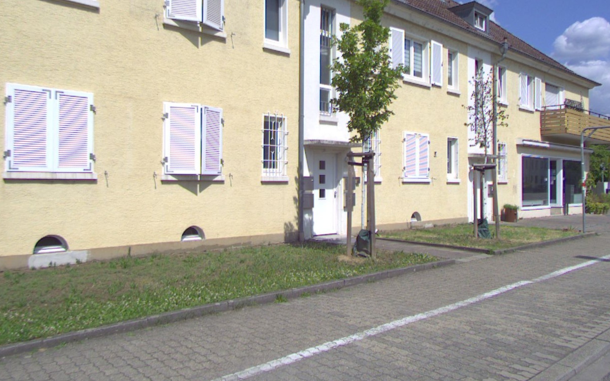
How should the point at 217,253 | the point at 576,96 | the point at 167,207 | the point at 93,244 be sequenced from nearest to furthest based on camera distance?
1. the point at 93,244
2. the point at 217,253
3. the point at 167,207
4. the point at 576,96

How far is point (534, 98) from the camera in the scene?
21.2m

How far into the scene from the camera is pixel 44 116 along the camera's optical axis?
7.76 meters

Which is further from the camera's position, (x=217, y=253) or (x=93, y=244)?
(x=217, y=253)

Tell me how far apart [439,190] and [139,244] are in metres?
10.2

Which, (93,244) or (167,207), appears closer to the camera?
(93,244)

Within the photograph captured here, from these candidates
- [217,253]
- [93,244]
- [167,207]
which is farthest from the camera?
[167,207]

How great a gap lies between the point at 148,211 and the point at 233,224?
1976 millimetres

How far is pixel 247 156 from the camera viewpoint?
10.7 metres

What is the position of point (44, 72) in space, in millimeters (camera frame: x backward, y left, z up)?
(-7811, 4284, 1868)

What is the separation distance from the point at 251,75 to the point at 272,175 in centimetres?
219

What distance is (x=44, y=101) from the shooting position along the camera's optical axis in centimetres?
777

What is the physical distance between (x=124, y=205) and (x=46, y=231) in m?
1.40

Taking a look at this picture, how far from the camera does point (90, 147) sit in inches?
327

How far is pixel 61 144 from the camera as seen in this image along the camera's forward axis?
7.95m

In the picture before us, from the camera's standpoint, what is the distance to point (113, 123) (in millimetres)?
8619

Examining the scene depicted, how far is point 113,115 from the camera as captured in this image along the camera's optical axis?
28.3ft

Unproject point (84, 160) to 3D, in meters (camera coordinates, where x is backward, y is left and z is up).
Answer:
(-8.25, 3.79, 0.49)

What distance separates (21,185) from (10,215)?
485 millimetres

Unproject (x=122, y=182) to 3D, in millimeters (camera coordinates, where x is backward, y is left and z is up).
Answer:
(-8734, 3305, 131)

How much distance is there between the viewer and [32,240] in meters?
7.74

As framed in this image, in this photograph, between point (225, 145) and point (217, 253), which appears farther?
point (225, 145)

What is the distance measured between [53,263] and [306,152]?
620cm
